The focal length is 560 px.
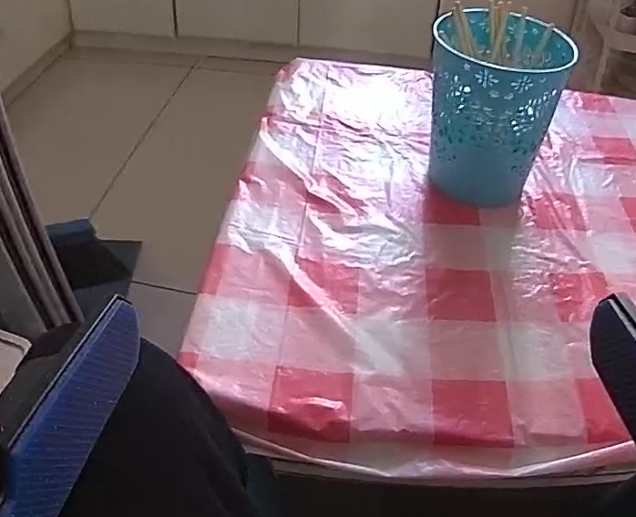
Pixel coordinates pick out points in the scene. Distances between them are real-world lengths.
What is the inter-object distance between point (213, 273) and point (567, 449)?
0.305 metres

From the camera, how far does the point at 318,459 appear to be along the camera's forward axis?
0.366 m

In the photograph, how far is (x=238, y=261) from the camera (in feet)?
1.550

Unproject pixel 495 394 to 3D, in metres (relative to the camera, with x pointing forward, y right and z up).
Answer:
(0.386, 0.125, -0.102)

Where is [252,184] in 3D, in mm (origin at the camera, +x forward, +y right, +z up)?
(540, -63, 71)

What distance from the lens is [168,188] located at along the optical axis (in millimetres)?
1199

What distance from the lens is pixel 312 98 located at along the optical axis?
2.133 feet

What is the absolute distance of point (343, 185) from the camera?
0.548 metres

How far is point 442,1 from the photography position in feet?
4.339

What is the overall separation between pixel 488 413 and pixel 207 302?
0.227 meters

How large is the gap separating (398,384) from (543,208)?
257 mm

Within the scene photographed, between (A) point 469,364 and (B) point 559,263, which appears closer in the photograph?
(A) point 469,364

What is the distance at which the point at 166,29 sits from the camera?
1.511m

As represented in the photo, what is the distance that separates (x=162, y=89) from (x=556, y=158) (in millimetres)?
1176

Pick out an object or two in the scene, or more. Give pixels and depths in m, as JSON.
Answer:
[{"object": "blue perforated holder", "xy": [500, 110], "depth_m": 0.441}, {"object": "red-and-white checked cloth", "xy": [457, 306], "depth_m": 0.446}]

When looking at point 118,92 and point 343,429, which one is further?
point 118,92

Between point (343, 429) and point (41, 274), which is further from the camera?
point (41, 274)

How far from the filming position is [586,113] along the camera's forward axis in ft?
2.143
